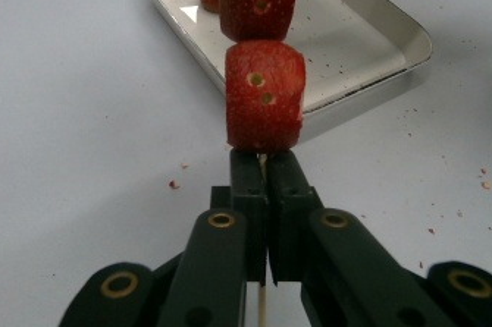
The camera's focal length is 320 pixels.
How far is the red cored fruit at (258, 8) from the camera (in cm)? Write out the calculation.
Actual span ≈ 1.9 cm
Edges: (221, 8), (292, 8)
Span in the image = 292 - 221 = 71 px
Distance from the camera = focal length * actual span / span in the image = 320 * 1.9 / 71 = 8.6 cm
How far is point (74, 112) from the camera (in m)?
0.150
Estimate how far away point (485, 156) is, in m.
0.175
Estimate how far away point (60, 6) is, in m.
0.191
